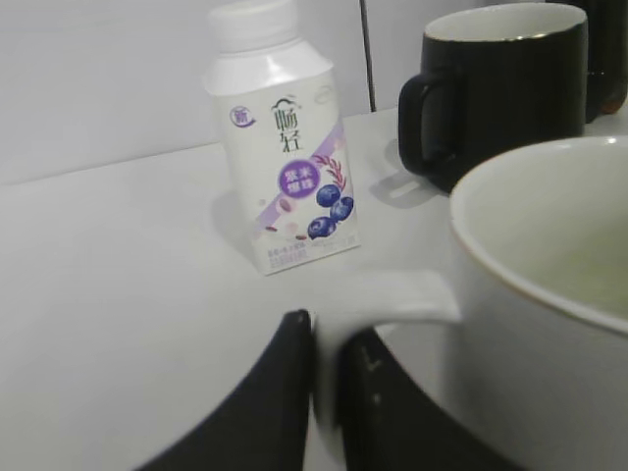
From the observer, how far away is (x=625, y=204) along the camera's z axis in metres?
0.13

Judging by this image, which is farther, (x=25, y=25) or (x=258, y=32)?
(x=25, y=25)

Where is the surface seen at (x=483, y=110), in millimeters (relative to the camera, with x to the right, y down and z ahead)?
(83, -53, 239)

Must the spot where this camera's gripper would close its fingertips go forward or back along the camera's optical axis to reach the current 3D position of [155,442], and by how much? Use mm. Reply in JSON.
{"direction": "forward", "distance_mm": 45}

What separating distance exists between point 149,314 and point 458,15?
236 millimetres

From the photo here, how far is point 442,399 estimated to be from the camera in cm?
16.2

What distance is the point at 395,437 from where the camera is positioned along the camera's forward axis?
0.07 m

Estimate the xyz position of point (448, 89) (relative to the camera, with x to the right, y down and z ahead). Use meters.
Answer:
(0.067, -0.064, 0.240)

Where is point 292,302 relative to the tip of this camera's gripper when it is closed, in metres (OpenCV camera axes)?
(-0.012, 0.006, 0.095)

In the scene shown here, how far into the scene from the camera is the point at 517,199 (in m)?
0.13

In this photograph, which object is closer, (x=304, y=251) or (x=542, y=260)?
(x=542, y=260)

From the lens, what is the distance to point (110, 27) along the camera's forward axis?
353mm

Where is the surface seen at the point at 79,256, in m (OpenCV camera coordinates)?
(-0.135, 0.022, 0.280)

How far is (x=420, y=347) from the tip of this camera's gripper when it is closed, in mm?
74

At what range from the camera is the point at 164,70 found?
0.37 m

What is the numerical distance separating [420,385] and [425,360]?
11 millimetres

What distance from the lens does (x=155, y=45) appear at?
364 millimetres

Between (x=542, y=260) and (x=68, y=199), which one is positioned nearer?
(x=542, y=260)

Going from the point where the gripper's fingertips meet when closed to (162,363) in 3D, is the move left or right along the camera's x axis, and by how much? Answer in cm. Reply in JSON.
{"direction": "left", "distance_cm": 6.4}

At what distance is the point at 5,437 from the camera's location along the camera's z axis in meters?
0.18

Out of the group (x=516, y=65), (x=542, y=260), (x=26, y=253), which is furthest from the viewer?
(x=26, y=253)

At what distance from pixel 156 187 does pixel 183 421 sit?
20.6 cm

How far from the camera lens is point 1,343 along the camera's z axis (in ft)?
0.73

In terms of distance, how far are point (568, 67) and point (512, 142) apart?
0.138 ft

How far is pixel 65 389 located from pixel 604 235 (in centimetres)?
19.8

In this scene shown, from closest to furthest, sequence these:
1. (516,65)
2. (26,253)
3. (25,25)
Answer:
(516,65), (26,253), (25,25)

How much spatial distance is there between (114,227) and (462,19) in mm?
245
